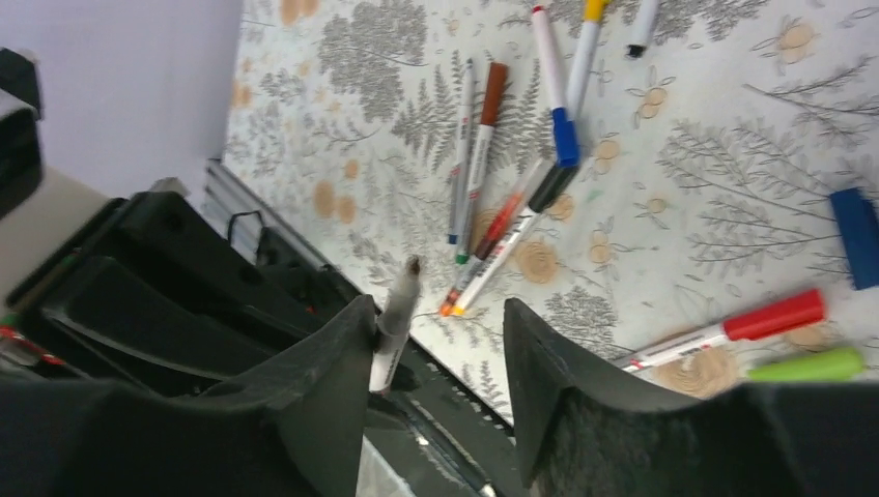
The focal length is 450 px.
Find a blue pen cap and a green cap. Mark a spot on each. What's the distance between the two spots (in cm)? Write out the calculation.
Blue pen cap: at (563, 126), depth ≈ 25.4 cm
Green cap: at (834, 364), depth ≈ 19.0 cm
Offset across the image ≈ 15.5 cm
Depth offset = 25.4 - 19.0 = 6.4 cm
Total distance = sqrt(offset across the image^2 + depth offset^2) = sqrt(15.5^2 + 6.4^2) = 16.8 cm
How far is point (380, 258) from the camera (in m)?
0.41
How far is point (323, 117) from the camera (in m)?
0.45
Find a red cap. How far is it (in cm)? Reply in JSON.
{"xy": [795, 313], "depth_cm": 19.7}
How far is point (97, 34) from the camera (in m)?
0.52
